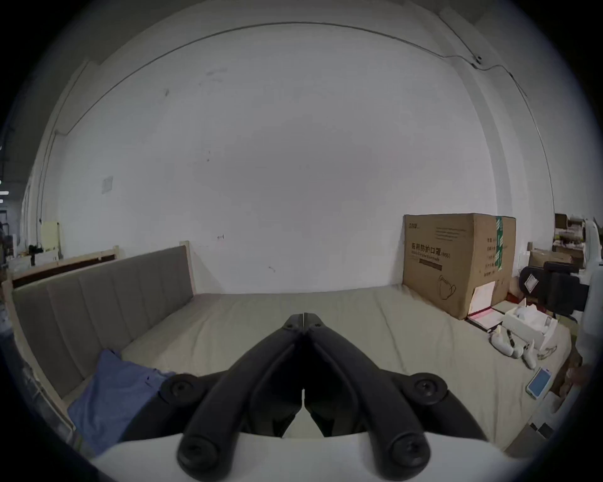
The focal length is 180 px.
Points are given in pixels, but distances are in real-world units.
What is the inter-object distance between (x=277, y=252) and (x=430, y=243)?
0.929 meters

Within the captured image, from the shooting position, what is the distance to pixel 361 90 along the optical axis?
3.291ft

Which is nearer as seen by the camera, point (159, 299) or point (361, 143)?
point (159, 299)

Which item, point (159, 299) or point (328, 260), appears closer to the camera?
point (159, 299)

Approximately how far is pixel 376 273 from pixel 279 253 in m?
0.672

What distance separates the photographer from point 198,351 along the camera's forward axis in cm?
51.2

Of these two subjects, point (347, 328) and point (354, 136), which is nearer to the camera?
point (347, 328)

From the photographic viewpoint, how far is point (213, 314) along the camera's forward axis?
32.26 inches

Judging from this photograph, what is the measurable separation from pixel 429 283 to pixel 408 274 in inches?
9.71

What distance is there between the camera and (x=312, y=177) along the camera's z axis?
1078mm

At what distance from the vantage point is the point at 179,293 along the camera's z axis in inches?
35.53

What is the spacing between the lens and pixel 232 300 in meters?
1.027

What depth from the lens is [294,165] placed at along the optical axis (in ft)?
3.496

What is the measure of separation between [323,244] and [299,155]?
0.596 meters

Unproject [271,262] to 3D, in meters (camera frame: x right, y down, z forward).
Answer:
(-0.192, 0.132, 1.127)

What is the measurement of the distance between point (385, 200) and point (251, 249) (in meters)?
0.949

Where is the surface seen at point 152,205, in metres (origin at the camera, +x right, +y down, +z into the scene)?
(-1.149, -0.282, 1.048)

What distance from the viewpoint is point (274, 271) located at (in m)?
1.133

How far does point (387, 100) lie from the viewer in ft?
3.318

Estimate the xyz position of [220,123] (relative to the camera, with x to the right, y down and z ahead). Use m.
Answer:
(-0.583, -0.851, 1.010)

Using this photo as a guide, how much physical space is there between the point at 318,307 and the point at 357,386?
915mm
